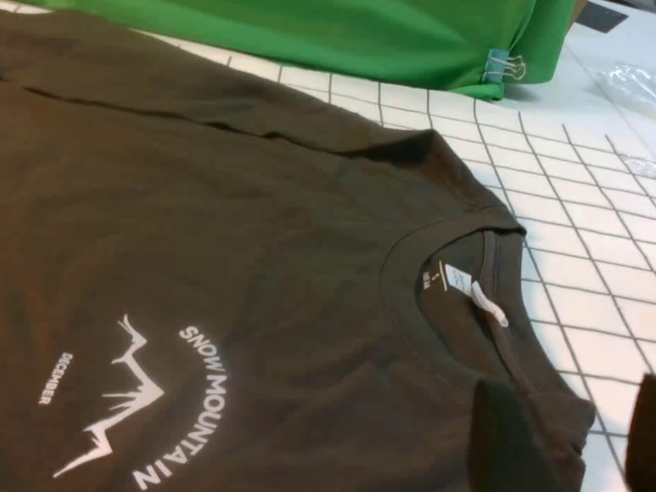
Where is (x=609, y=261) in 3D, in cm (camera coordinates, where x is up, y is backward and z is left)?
(-1.1, -45.3, -20.2)

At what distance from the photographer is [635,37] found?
3.375 feet

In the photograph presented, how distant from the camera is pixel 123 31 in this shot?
56.4cm

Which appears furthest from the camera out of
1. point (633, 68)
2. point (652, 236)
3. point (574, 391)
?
point (633, 68)

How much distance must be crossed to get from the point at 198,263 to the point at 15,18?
0.326 metres

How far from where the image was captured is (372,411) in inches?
11.76

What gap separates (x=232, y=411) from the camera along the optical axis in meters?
0.284

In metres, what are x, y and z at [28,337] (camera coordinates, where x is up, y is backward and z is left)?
(-0.042, -0.295, 0.136)

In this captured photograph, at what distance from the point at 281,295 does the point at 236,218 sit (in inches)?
2.94

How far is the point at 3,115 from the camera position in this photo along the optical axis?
0.444m

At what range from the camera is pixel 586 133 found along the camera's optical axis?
643mm

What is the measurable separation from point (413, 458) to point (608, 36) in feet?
3.010

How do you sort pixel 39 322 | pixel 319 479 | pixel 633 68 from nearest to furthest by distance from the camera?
1. pixel 319 479
2. pixel 39 322
3. pixel 633 68

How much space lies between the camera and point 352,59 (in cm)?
62.4

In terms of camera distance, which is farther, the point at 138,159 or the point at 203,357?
the point at 138,159

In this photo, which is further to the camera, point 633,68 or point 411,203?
point 633,68

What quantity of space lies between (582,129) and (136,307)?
50.4cm

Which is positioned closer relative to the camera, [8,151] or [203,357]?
[203,357]

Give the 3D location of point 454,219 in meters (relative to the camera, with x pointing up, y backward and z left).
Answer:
(0.019, -0.455, -0.090)

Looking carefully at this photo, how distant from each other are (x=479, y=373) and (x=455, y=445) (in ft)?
0.176

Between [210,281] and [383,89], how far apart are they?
342 millimetres

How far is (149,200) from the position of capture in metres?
0.398

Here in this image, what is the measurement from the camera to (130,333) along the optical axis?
30.9 cm
